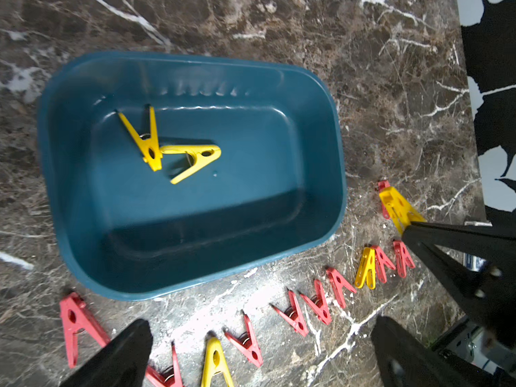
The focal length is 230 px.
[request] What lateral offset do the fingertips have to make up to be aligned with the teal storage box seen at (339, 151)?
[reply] 8 cm right.
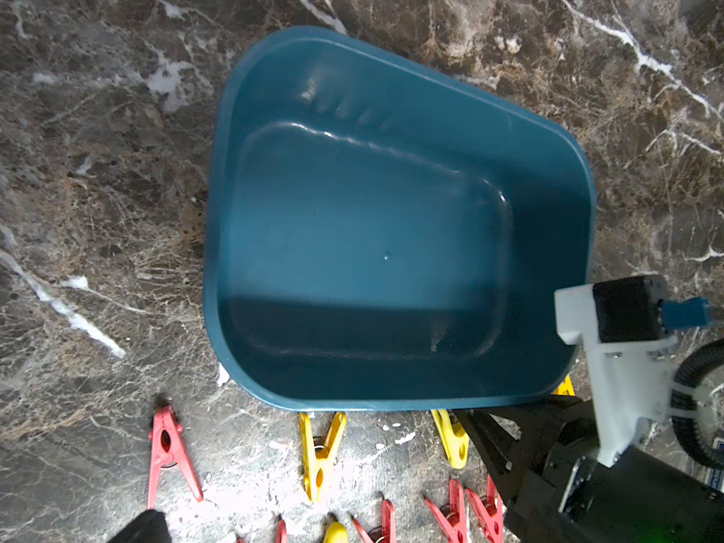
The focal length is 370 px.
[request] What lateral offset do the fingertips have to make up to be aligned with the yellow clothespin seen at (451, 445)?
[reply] 8 cm right.
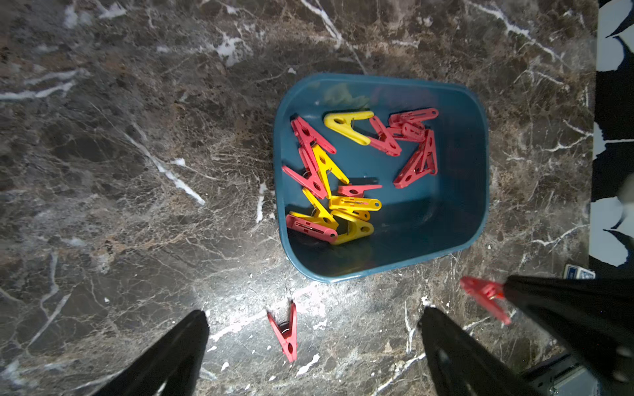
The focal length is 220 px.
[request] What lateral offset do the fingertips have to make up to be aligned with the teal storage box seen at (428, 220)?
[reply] 16 cm right.
